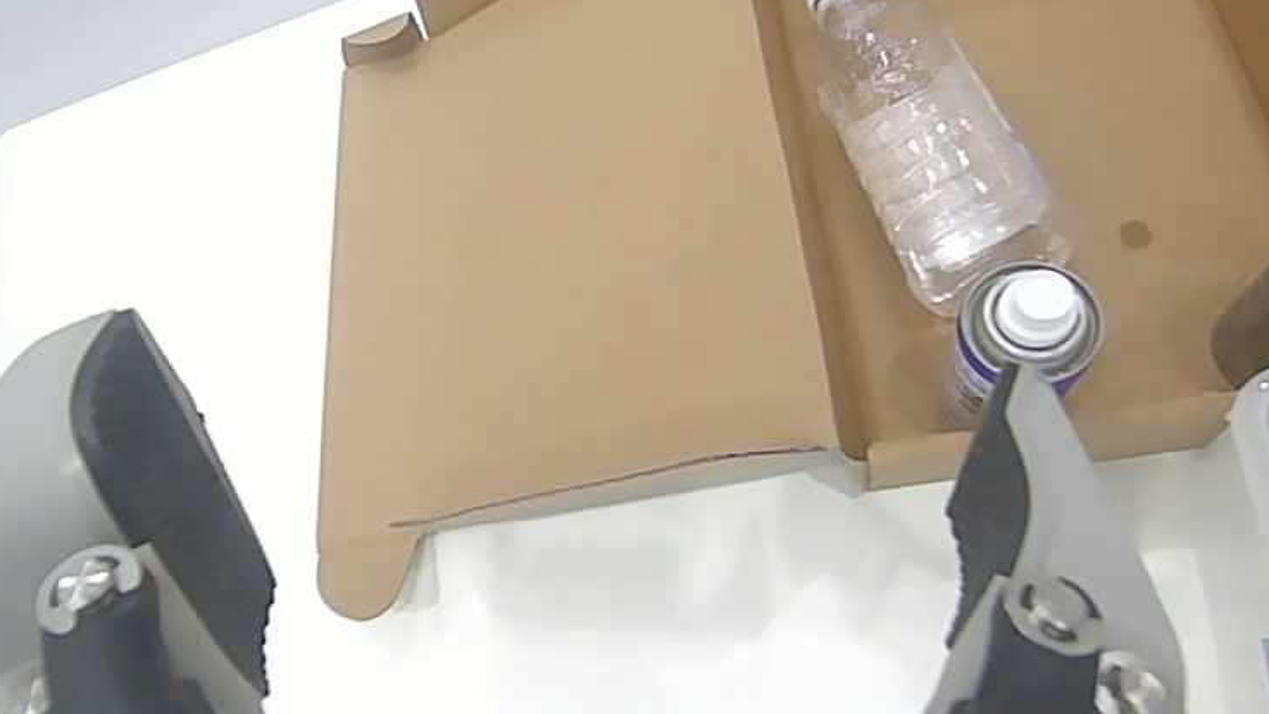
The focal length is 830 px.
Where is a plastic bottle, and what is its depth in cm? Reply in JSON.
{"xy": [952, 181], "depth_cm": 33.7}
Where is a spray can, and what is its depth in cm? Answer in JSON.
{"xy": [1030, 314], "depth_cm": 26.0}
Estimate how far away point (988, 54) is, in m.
0.410
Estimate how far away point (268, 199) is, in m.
0.525
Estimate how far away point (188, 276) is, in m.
0.523
